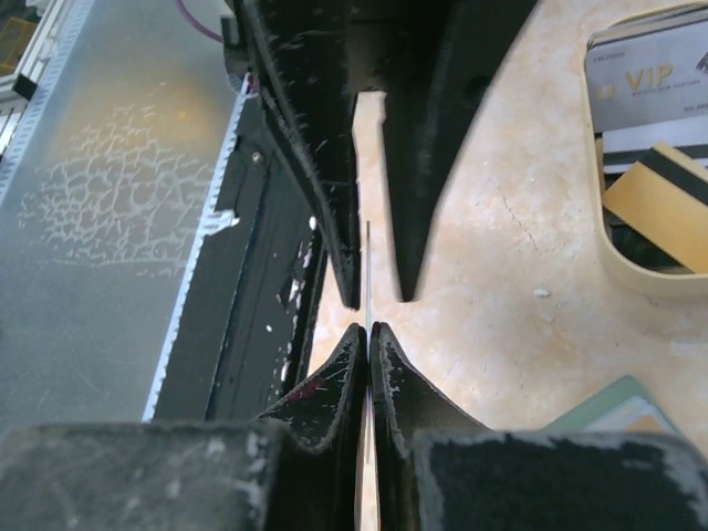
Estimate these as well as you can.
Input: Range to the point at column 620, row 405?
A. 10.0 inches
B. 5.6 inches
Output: A
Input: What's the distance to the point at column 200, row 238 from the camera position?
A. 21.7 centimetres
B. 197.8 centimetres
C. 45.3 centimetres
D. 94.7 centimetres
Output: C
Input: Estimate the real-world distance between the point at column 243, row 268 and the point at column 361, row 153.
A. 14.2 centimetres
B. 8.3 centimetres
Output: A
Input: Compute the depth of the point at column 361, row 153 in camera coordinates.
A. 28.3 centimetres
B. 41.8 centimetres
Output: B
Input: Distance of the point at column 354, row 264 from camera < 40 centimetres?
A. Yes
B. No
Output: A
